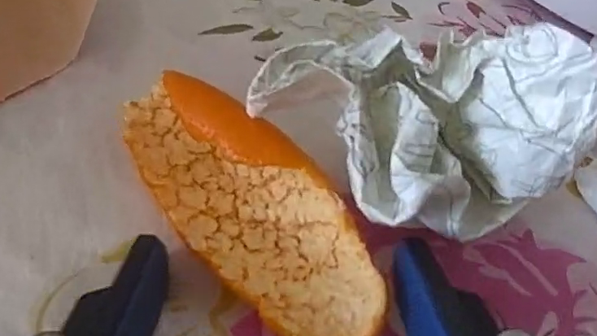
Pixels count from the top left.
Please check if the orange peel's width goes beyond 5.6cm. no
